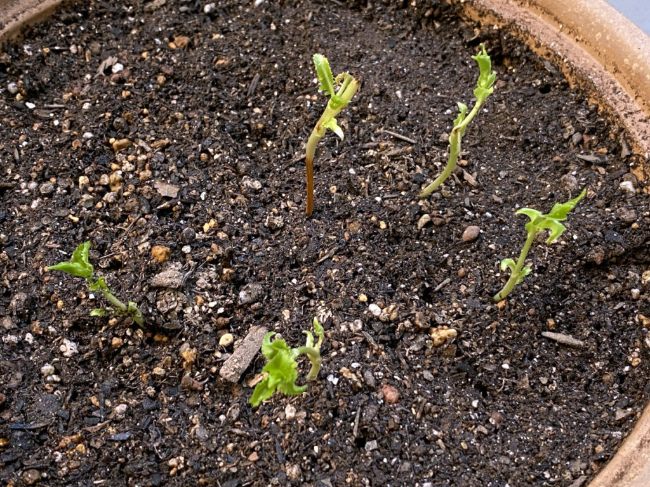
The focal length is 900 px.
What does the serrated leaf at pixel x=484, y=70 measure lengthwise (inches)? Answer in a sentence.
Along its longest axis, the serrated leaf at pixel x=484, y=70 measures 0.7 inches.

Find the distance between the sprout with folded leaves at pixel x=327, y=115 and the camera. Use inches. Answer in a sentence.
The sprout with folded leaves at pixel x=327, y=115 has a depth from the camera of 12.7 inches.

Which has more distance from the camera: the young leaf at pixel x=277, y=371 or the serrated leaf at pixel x=484, y=70? Answer in a sentence.
Between the serrated leaf at pixel x=484, y=70 and the young leaf at pixel x=277, y=371, the one lying at greater depth is the serrated leaf.

Teleop here, how wide is the young leaf at pixel x=277, y=371 so I can set the jaws (inches)? Answer in a sentence.
In reality, the young leaf at pixel x=277, y=371 is 0.6 inches wide.

How long is the sprout with folded leaves at pixel x=327, y=115 physically (inches)? Answer in a sentence.
Judging from the image, the sprout with folded leaves at pixel x=327, y=115 is about 2.2 inches long.

